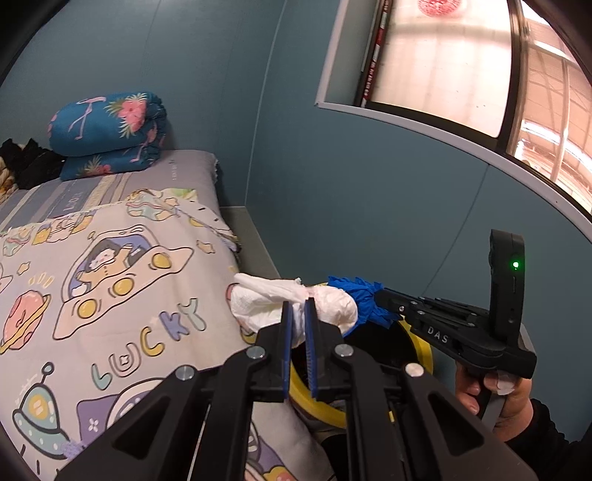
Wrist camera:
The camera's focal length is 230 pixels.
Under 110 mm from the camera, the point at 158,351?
no

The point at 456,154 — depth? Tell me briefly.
Somewhere near 333 mm.

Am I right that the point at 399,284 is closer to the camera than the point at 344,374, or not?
no

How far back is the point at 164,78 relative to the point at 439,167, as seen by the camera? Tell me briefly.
Approximately 566 mm.

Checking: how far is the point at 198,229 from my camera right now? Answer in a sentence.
The camera is 567 mm from the point at 198,229.

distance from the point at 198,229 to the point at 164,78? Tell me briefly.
Close to 1251 mm.

